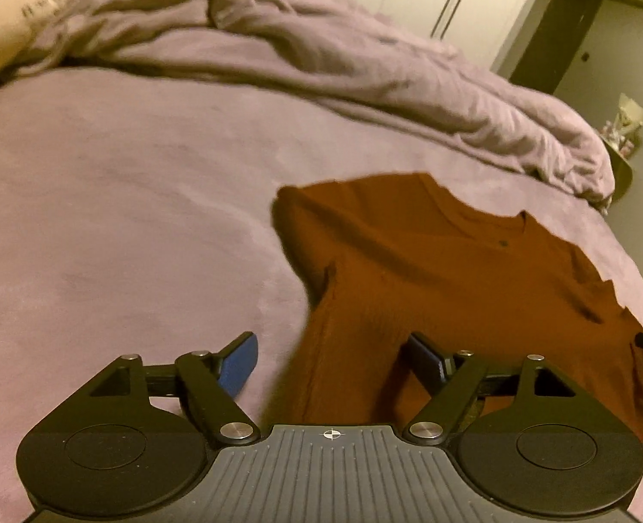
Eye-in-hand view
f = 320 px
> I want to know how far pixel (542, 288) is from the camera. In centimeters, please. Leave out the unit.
26.8
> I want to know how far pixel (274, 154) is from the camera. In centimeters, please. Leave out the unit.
31.3
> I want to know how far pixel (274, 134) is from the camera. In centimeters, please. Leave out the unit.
34.2
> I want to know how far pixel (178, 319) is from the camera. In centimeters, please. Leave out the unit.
16.8
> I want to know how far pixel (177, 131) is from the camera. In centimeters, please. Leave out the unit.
29.5
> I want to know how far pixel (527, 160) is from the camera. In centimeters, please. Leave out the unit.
54.0
